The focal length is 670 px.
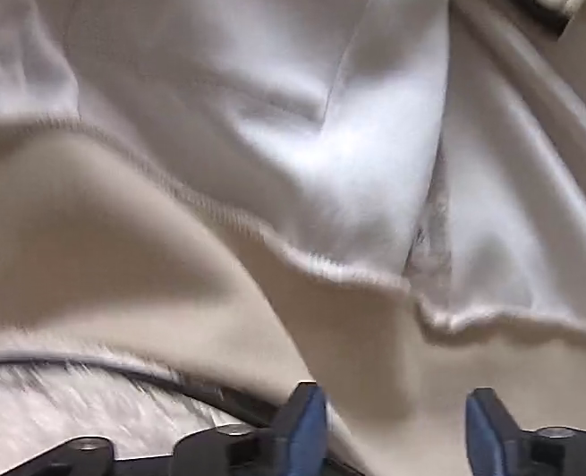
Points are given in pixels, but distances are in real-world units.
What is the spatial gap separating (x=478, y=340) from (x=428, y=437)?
4.8 centimetres

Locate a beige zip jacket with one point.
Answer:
(233, 123)

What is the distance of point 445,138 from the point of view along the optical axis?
0.965 ft

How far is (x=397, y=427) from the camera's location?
0.838 ft

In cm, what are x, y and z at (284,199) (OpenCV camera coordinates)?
(-0.3, -1.4, 24.8)

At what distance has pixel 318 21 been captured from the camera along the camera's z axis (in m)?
0.274

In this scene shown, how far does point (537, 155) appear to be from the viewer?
0.306 m

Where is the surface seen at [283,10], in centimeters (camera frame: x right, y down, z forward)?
(-0.6, -9.4, 26.9)

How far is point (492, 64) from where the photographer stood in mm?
317

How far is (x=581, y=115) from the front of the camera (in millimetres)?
323

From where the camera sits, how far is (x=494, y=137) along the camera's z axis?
12.01 inches

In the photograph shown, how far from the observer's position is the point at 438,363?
0.267 meters
